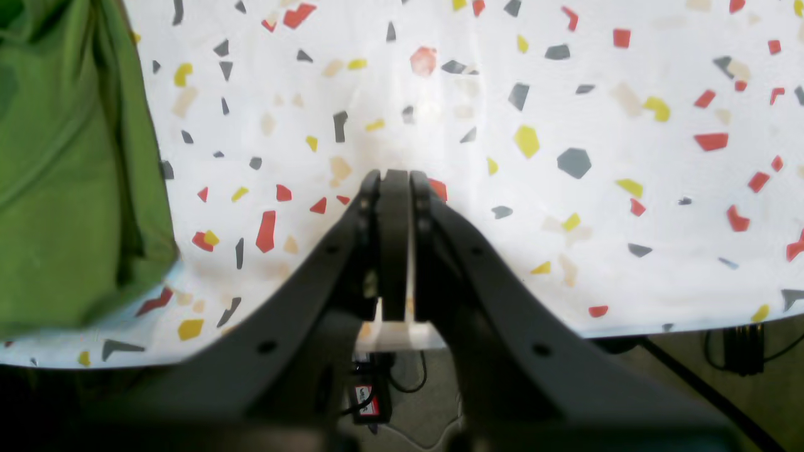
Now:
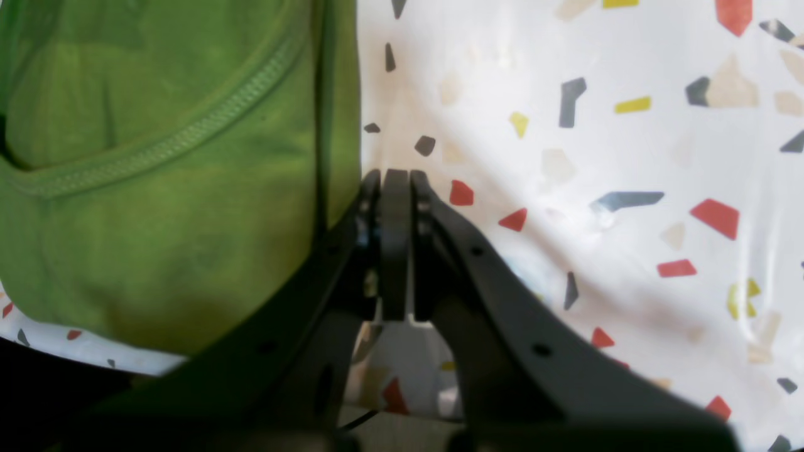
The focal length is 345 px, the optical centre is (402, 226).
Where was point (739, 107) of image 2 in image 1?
[433, 120]
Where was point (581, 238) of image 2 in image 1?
hidden
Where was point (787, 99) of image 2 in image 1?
[457, 113]
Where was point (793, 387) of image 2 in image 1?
hidden
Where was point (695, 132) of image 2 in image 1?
[413, 138]
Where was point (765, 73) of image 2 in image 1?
[443, 100]
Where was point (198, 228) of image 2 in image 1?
[91, 241]
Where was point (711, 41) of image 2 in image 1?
[411, 84]
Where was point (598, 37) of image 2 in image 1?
[349, 87]
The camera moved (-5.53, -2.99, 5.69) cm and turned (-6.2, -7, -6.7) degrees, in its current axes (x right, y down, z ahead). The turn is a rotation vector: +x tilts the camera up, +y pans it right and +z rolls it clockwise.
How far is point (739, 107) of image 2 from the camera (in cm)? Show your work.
Match in image 1: (433, 120)
Lens distortion: small
Without the rotation = (433, 120) rotated by (6.2, 7, 6.7) degrees = (494, 82)
Disparity in x = 494 - 739 = -245 px
Pixels from centre = 494 - 402 = 92 px
Depth = (focal length * move right - pixels from centre * move ahead) / disparity = (345 * (-5.53) - 92 * 5.69) / (-245) = (-1907.85 - 523.48) / (-245) = -2431.33 / (-245) = 9.9 cm
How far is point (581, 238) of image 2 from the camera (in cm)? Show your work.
Match in image 1: hidden, so can't triangulate
Depth by eye ~ 11.1 cm
